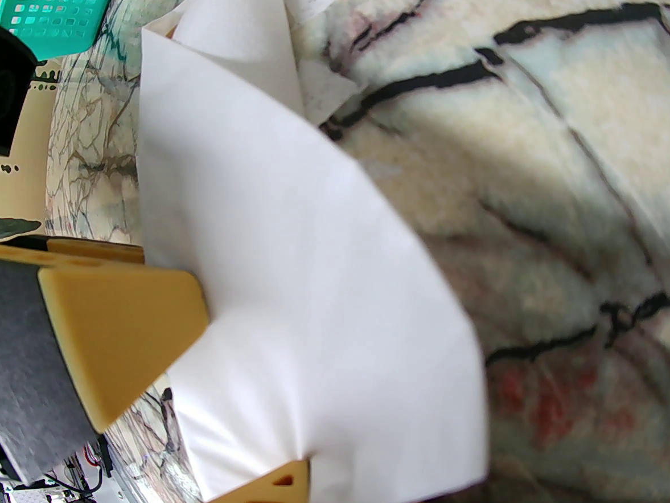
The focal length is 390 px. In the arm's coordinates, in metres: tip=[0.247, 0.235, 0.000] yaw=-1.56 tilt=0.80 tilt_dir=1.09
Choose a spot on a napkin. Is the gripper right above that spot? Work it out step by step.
Napkin: at (338, 355)
Going straight down, the gripper lands at: (326, 447)
Error right in the image ≈ 0.008 m
Error up in the image ≈ 0.031 m
Image right, in the arm's axes = (cos(yaw), sin(yaw)) = (cos(-1.56), sin(-1.56)) = (0.011, -1.000)
Image up, in the arm's axes = (-sin(yaw), cos(yaw)) = (1.000, 0.011)
Move = error right × image right + error up × image up = 0.008 × (0.011, -1.000) + 0.031 × (1.000, 0.011) = (0.031, -0.008) m
New position = tip + move = (0.247, 0.235) + (0.031, -0.008) = (0.278, 0.227) m
Length of the move = √(0.031² + (-0.008)²) = 0.032 m
Lined up (within 0.02 m)? 0.032 ≥ 0.02, so no
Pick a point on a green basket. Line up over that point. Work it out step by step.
Green basket: at (53, 6)
Going straight down, the gripper lands at: (326, 447)
Error right in the image ≈ -0.247 m
Error up in the image ≈ 0.239 m
Image right, in the arm's axes = (cos(yaw), sin(yaw)) = (cos(-1.56), sin(-1.56)) = (0.011, -1.000)
Image up, in the arm's axes = (-sin(yaw), cos(yaw)) = (1.000, 0.011)
Move = error right × image right + error up × image up = -0.247 × (0.011, -1.000) + 0.239 × (1.000, 0.011) = (0.236, 0.250) m
New position = tip + move = (0.247, 0.235) + (0.236, 0.250) = (0.483, 0.485) m
Length of the move = √(0.236² + 0.250²) = 0.344 m
Already lined up (within 0.02 m)? 0.344 ≥ 0.02, so no
